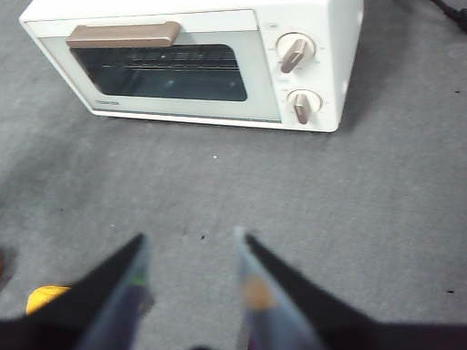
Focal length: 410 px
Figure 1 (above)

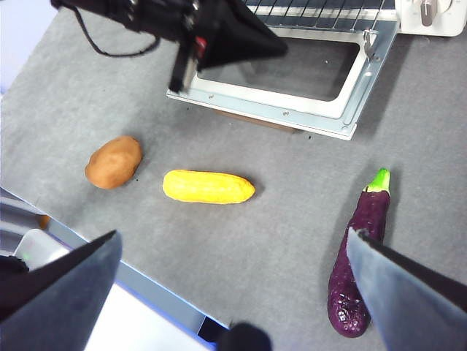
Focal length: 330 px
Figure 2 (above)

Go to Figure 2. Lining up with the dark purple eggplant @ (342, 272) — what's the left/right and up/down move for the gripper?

Right: 4.0 inches and down: 5.4 inches.

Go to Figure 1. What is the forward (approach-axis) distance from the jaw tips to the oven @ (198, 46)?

13.3 inches.

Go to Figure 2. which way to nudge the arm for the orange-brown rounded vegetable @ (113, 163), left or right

Left.

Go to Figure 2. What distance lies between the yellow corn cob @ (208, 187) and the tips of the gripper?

11.4 inches.

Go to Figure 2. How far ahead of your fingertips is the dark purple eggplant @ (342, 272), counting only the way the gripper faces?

6.1 inches.

